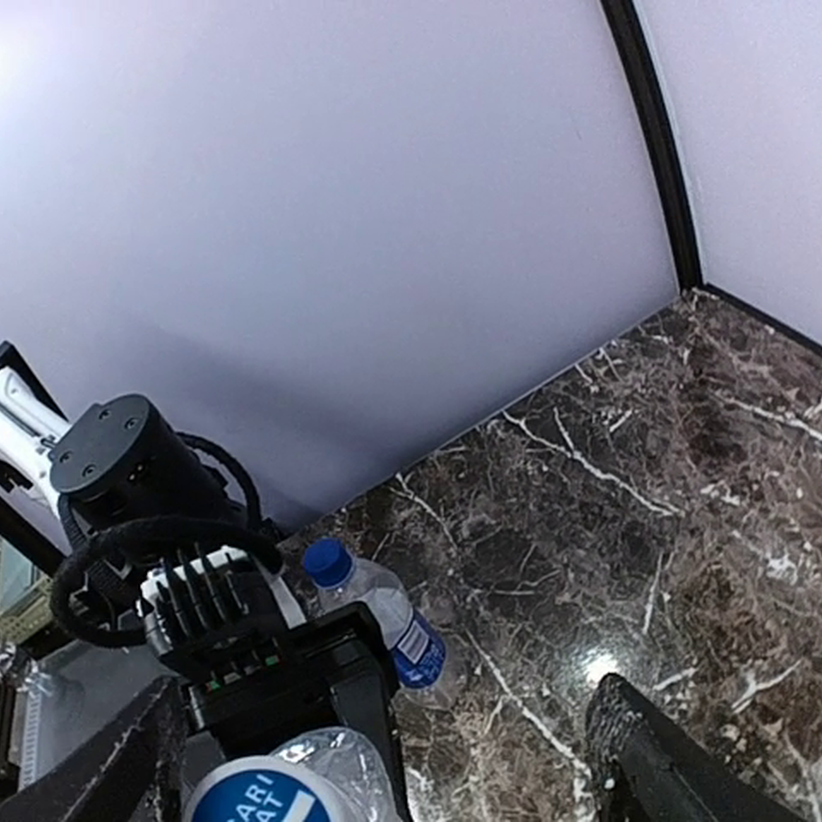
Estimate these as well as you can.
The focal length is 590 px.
The span of the blue cap @ [326, 560] from edge to edge is 30 mm.
The blue-capped bottle @ [428, 667] and the blue cap @ [326, 560] differ in depth, and the closer of them is the blue cap.
Measured in 3D, the distance from the blue-capped bottle @ [428, 667] to the blue cap @ [326, 560] is 146 mm.
